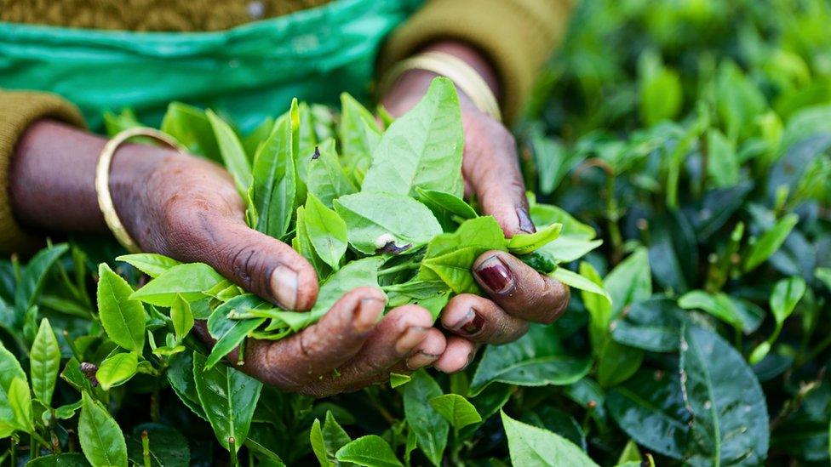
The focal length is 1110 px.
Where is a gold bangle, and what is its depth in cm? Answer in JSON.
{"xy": [106, 180], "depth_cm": 51.8}
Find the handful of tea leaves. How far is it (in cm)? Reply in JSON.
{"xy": [351, 214], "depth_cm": 44.9}
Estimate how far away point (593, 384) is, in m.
0.524
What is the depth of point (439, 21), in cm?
68.2
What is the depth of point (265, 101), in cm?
66.7
